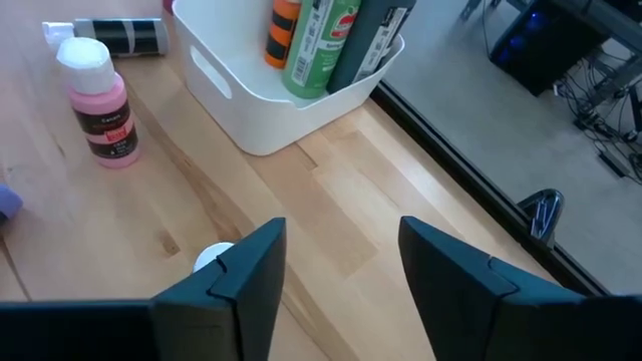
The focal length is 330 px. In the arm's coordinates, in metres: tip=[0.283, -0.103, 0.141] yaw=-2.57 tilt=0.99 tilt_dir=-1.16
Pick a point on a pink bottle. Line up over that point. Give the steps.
Pink bottle: at (96, 90)
Spot straight below the gripper: (282, 325)
Error right in the picture ≈ -0.136 m
Error up in the picture ≈ 0.110 m
Picture right, in the arm's axes = (cos(yaw), sin(yaw)) = (cos(-2.57), sin(-2.57)) = (-0.841, -0.541)
Picture up, in the arm's axes = (-sin(yaw), cos(yaw)) = (0.541, -0.841)
Move = error right × picture right + error up × picture up = -0.136 × (-0.841, -0.541) + 0.110 × (0.541, -0.841) = (0.174, -0.019) m
Target = tip + move = (0.283, -0.103) + (0.174, -0.019) = (0.457, -0.122) m
Length of the move = √(0.174² + (-0.019)²) = 0.175 m
Lined up before the move (within 0.02 m)? 0.175 ≥ 0.02, so no
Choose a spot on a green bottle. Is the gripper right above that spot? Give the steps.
Green bottle: at (328, 15)
Spot straight below the gripper: (282, 325)
Error right in the picture ≈ 0.008 m
Error up in the picture ≈ 0.228 m
Picture right, in the arm's axes = (cos(yaw), sin(yaw)) = (cos(-2.57), sin(-2.57)) = (-0.841, -0.541)
Picture up, in the arm's axes = (-sin(yaw), cos(yaw)) = (0.541, -0.841)
Move = error right × picture right + error up × picture up = 0.008 × (-0.841, -0.541) + 0.228 × (0.541, -0.841) = (0.117, -0.196) m
Target = tip + move = (0.283, -0.103) + (0.117, -0.196) = (0.400, -0.299) m
Length of the move = √(0.117² + (-0.196)²) = 0.228 m
Lined up (within 0.02 m)? 0.228 ≥ 0.02, so no
